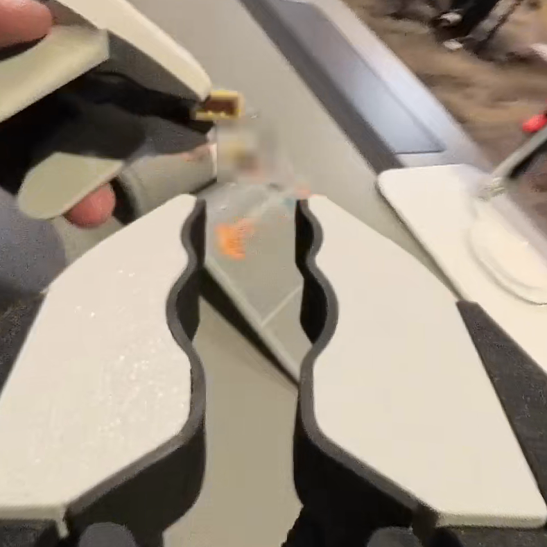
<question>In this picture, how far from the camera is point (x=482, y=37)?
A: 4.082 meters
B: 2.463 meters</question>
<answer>A: 4.082 meters</answer>
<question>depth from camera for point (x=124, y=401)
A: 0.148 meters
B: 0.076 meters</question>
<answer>B: 0.076 meters</answer>
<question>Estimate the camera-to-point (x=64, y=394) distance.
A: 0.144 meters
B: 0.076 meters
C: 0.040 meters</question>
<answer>B: 0.076 meters</answer>
